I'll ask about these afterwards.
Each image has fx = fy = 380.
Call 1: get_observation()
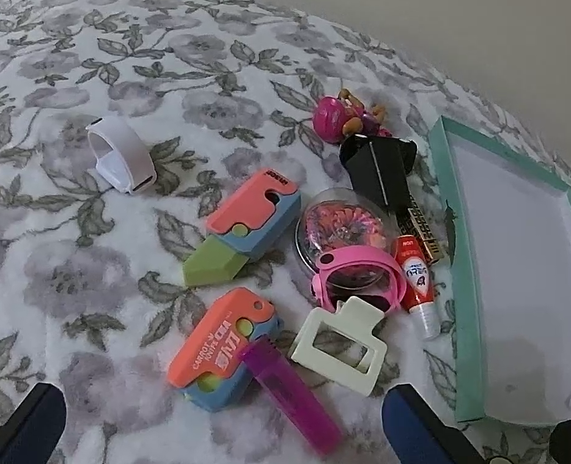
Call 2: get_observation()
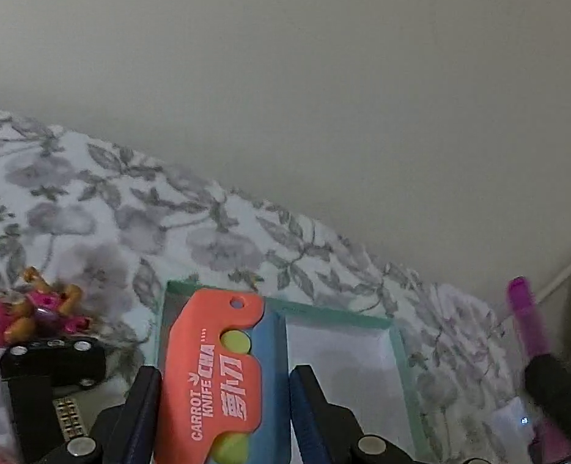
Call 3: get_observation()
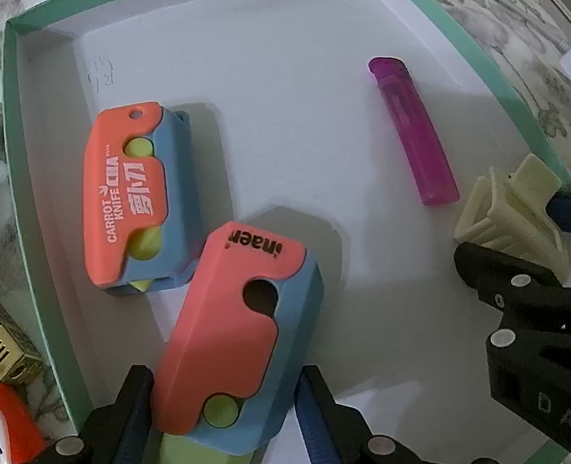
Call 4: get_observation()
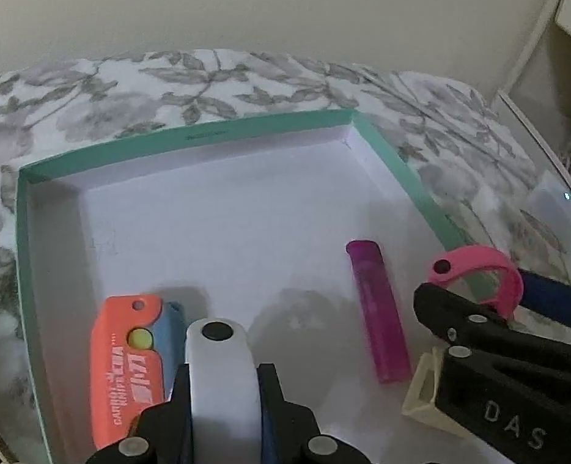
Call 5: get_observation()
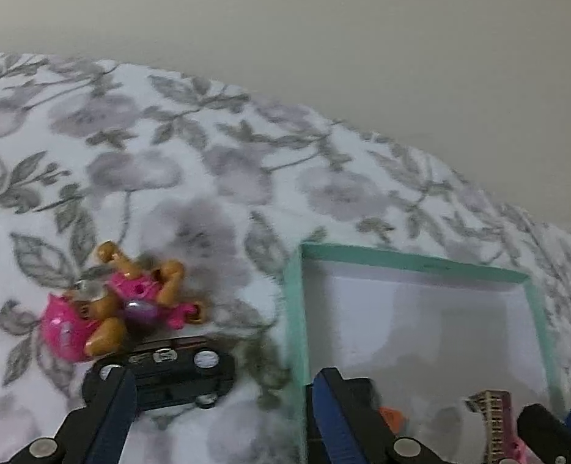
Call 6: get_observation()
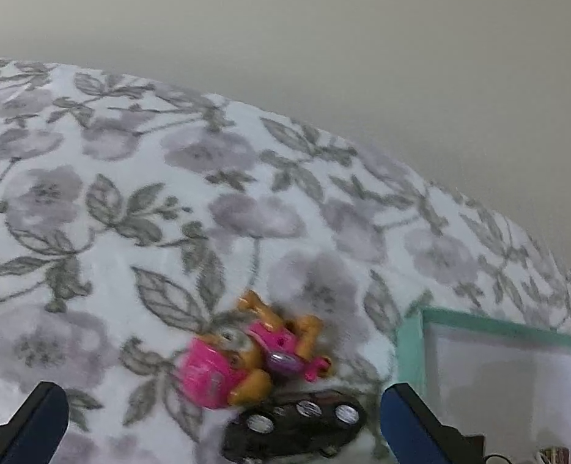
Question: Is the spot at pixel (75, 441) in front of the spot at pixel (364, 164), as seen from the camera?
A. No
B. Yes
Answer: B. Yes

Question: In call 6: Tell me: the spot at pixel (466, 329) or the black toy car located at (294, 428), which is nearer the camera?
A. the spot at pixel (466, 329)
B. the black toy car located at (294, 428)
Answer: B. the black toy car located at (294, 428)

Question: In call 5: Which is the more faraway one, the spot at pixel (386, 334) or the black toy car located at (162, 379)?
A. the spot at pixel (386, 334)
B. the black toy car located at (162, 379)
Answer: A. the spot at pixel (386, 334)

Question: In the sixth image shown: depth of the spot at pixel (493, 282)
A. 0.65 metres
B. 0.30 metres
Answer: B. 0.30 metres

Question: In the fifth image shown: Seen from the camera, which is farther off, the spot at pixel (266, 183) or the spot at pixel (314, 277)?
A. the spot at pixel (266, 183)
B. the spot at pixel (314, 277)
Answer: A. the spot at pixel (266, 183)

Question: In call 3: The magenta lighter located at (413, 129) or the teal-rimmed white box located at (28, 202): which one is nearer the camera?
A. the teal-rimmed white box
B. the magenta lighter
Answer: A. the teal-rimmed white box

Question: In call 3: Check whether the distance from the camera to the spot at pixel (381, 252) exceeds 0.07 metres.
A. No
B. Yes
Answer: B. Yes

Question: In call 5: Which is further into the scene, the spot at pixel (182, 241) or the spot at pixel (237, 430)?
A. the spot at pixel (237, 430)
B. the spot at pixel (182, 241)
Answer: B. the spot at pixel (182, 241)

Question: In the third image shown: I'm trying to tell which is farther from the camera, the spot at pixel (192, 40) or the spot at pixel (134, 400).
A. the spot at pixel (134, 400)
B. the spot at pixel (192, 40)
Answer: B. the spot at pixel (192, 40)

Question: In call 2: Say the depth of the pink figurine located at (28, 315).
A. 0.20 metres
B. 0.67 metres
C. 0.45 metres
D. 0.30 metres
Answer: A. 0.20 metres

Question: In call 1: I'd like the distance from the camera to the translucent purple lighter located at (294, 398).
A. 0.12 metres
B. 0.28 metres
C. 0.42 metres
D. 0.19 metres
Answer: D. 0.19 metres

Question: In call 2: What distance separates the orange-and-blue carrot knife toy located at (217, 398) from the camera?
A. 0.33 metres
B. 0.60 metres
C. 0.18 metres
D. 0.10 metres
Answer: D. 0.10 metres

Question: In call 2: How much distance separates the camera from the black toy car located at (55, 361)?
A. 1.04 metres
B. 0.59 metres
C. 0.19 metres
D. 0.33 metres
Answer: C. 0.19 metres

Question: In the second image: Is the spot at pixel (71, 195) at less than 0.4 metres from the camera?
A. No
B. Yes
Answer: B. Yes

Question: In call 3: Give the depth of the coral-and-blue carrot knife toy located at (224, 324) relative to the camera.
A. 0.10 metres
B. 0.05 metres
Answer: A. 0.10 metres

